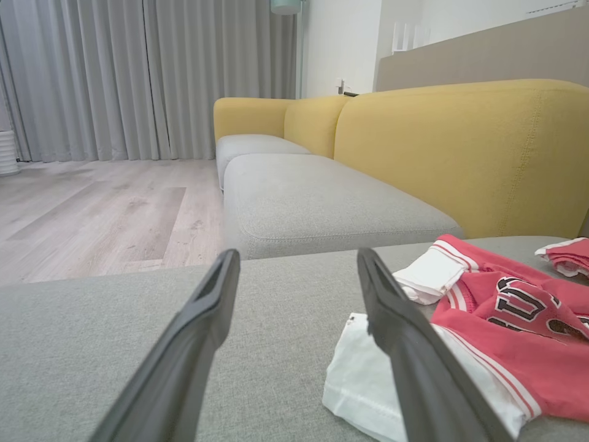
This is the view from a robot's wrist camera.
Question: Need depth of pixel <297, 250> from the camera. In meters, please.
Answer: ~0.603 m

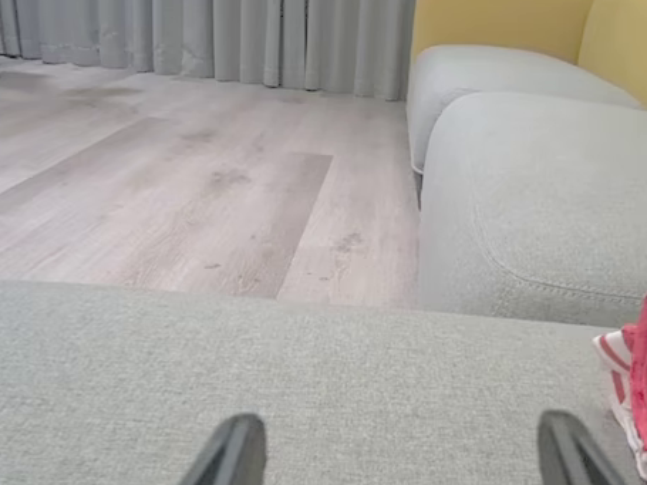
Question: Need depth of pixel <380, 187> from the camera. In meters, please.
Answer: ~2.112 m

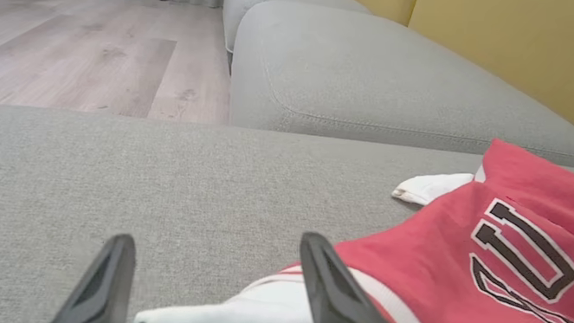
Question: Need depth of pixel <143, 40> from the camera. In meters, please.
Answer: ~2.173 m

